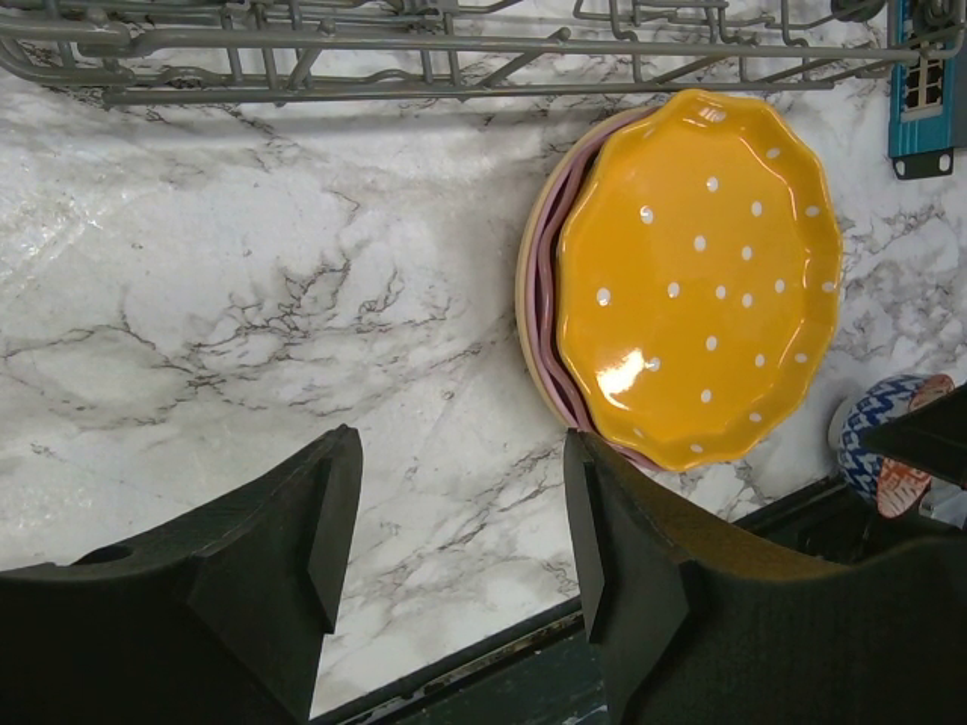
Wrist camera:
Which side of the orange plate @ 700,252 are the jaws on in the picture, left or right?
left

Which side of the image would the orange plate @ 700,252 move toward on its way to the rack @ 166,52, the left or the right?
left

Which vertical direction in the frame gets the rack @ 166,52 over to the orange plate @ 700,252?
down

